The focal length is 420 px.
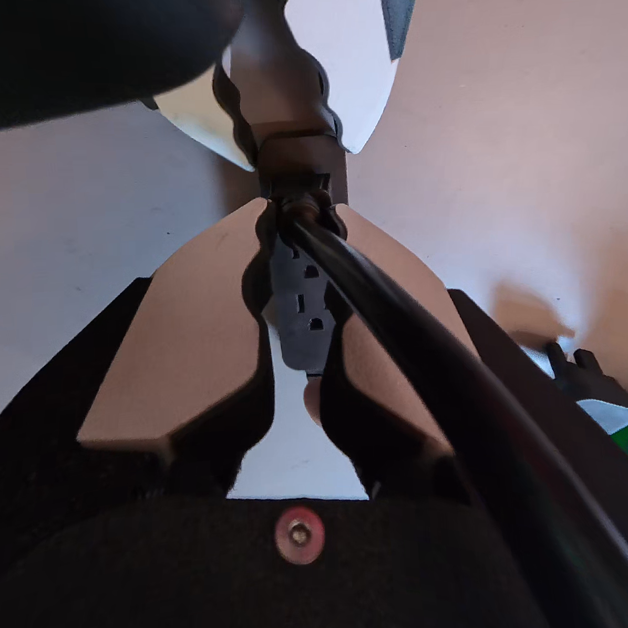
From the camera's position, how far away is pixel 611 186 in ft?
0.663

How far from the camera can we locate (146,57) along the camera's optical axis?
0.036 metres

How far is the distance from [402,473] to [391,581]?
14 millimetres

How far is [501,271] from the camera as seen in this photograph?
22.6 centimetres

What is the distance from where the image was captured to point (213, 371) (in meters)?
0.077

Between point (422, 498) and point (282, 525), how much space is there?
0.019 m

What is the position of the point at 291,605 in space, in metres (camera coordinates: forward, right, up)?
(0.050, -0.002, -0.029)

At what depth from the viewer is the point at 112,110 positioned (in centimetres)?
17.9

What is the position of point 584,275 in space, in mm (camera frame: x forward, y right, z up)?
(227, 142, 24)

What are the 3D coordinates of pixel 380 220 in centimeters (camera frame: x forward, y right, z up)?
(21.0, 3.4, 5.0)

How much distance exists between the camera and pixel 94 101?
39 mm

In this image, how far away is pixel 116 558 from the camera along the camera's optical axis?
5.3 cm

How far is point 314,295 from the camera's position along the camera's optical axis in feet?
0.604

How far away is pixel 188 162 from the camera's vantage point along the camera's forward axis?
19.3 cm
